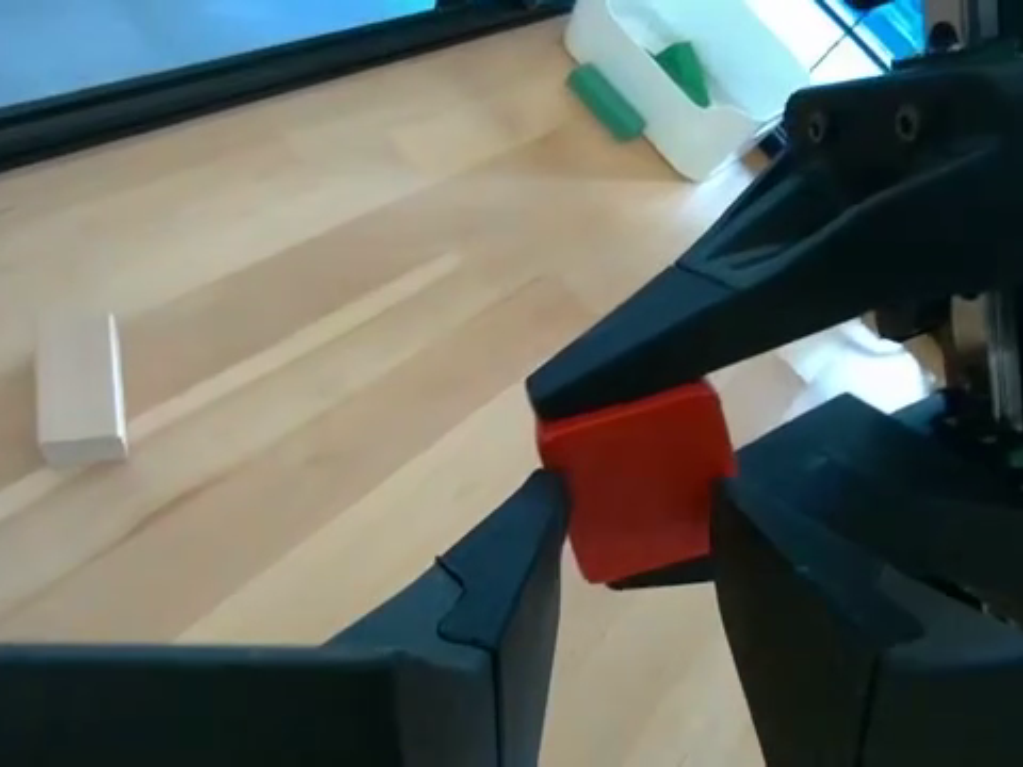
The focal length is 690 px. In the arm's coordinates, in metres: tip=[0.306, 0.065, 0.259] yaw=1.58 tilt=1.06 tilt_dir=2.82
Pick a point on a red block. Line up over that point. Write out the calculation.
Red block: at (642, 454)
Going straight down, the gripper lands at: (594, 531)
Offset right in the picture ≈ 0.002 m
Offset up in the picture ≈ 0.008 m
Picture right, in the arm's axes = (cos(yaw), sin(yaw)) = (cos(1.58), sin(1.58)) = (-0.009, 1.000)
Picture up, in the arm's axes = (-sin(yaw), cos(yaw)) = (-1.000, -0.009)
Move = offset right * picture right + offset up * picture up = 0.002 * (-0.009, 1.000) + 0.008 * (-1.000, -0.009) = (-0.008, 0.002) m
Goal = tip + move = (0.306, 0.065) + (-0.008, 0.002) = (0.298, 0.067) m
Distance to move = sqrt((-0.008)^2 + 0.002^2) = 0.008 m
Lined up before moving (within 0.02 m)? 0.008 < 0.02, so yes
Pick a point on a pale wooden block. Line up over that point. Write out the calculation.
Pale wooden block: at (82, 425)
Going straight down, the gripper lands at: (594, 531)
Offset right in the picture ≈ -0.110 m
Offset up in the picture ≈ 0.104 m
Picture right, in the arm's axes = (cos(yaw), sin(yaw)) = (cos(1.58), sin(1.58)) = (-0.009, 1.000)
Picture up, in the arm's axes = (-sin(yaw), cos(yaw)) = (-1.000, -0.009)
Move = offset right * picture right + offset up * picture up = -0.110 * (-0.009, 1.000) + 0.104 * (-1.000, -0.009) = (-0.103, -0.111) m
Goal = tip + move = (0.306, 0.065) + (-0.103, -0.111) = (0.203, -0.046) m
Distance to move = sqrt((-0.103)^2 + (-0.111)^2) = 0.151 m
Lined up before moving (within 0.02 m)? 0.151 >= 0.02, so no
